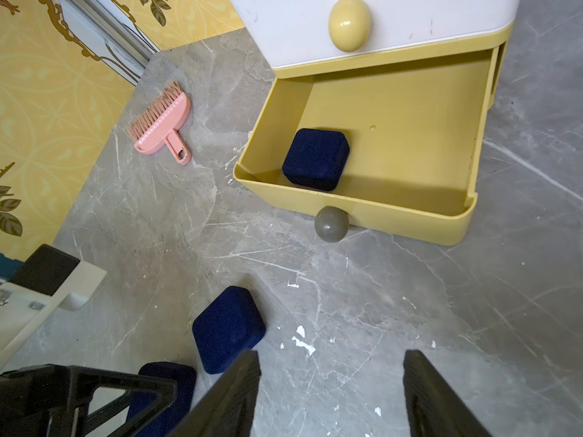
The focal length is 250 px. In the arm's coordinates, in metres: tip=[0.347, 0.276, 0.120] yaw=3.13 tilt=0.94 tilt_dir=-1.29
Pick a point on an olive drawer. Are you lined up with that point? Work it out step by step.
Olive drawer: at (406, 114)
Going straight down, the gripper lands at: (381, 352)
Error right in the picture ≈ 0.044 m
Error up in the picture ≈ 0.203 m
Picture right, in the arm's axes = (cos(yaw), sin(yaw)) = (cos(3.13), sin(3.13)) = (-1.000, 0.012)
Picture up, in the arm's axes = (-sin(yaw), cos(yaw)) = (-0.012, -1.000)
Move = error right · picture right + error up · picture up = 0.044 · (-1.000, 0.012) + 0.203 · (-0.012, -1.000) = (-0.046, -0.202) m
New position = tip + move = (0.347, 0.276) + (-0.046, -0.202) = (0.301, 0.074) m
Length of the move = √((-0.046)² + (-0.202)²) = 0.207 m
Lined up (within 0.02 m)? 0.207 ≥ 0.02, so no
